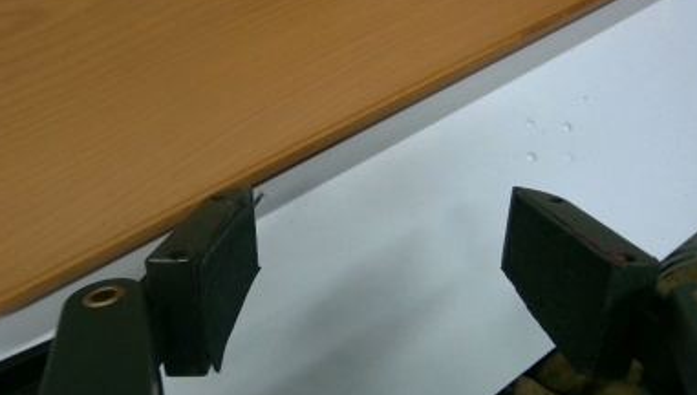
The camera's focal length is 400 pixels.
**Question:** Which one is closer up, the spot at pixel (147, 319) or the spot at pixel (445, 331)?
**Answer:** spot at pixel (147, 319)

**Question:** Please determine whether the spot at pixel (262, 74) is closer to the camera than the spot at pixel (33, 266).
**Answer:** nope

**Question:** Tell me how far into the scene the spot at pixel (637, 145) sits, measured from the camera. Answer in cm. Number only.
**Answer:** 15.9

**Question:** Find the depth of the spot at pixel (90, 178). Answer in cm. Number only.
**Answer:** 13.7

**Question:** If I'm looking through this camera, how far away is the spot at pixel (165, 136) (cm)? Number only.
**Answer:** 14.5

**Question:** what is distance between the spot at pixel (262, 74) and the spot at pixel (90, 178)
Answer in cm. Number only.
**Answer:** 7.4

